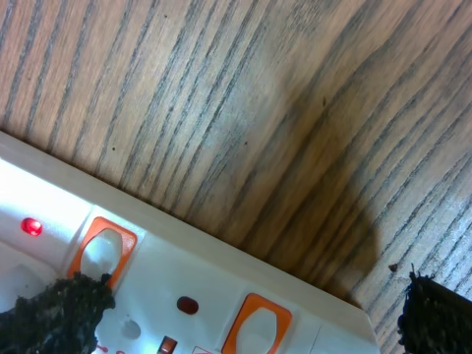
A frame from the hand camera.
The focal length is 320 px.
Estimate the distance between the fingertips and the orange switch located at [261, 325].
13 mm

